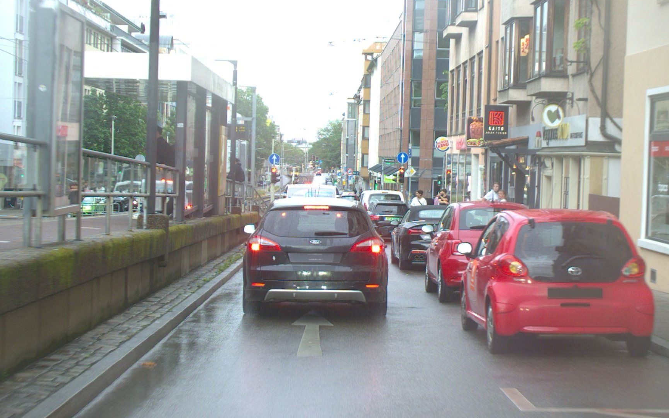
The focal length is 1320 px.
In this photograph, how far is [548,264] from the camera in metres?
13.6

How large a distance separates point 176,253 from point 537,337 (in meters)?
6.94

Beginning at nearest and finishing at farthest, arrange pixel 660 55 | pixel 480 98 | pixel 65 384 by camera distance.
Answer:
pixel 65 384, pixel 660 55, pixel 480 98

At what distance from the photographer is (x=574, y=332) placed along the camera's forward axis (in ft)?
41.7

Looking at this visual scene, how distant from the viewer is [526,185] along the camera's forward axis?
1454 inches

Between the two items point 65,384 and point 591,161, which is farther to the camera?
point 591,161

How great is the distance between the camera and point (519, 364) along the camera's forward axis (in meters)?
12.7

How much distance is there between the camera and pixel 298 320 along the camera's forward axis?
15.1m

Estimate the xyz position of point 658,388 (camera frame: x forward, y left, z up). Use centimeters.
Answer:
(1132, -278, -152)

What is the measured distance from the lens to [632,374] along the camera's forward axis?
12208mm

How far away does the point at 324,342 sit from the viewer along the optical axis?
47.8 feet

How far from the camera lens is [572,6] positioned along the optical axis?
30.7m

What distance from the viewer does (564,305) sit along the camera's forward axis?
1271cm

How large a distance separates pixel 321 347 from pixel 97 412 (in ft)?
14.9

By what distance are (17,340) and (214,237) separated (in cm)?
1442

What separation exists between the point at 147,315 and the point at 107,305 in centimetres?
214

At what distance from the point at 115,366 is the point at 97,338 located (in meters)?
1.86

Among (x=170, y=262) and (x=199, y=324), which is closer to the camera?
(x=199, y=324)

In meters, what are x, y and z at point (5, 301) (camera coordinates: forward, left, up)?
(8.73, 2.16, -0.60)

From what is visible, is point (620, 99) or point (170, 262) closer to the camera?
point (170, 262)

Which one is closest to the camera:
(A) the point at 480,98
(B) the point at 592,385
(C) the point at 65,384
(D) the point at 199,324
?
(C) the point at 65,384

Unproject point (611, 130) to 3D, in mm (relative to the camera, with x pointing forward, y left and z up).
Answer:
(26821, -5620, 1588)

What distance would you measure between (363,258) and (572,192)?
15918 mm
